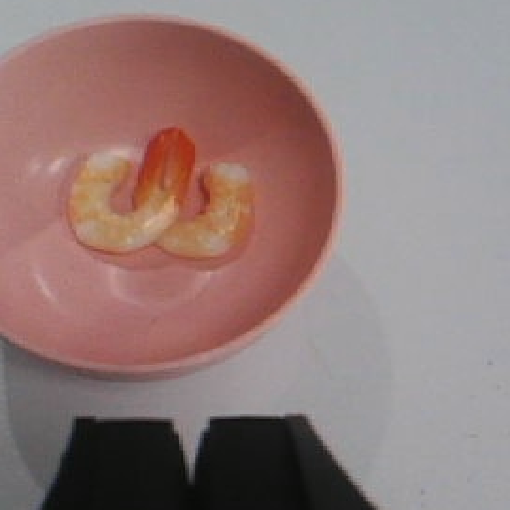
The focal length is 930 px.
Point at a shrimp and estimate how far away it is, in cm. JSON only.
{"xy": [206, 235], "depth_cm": 33.9}
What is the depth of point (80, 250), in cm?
34.2
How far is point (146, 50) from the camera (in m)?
0.338
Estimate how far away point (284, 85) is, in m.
0.322
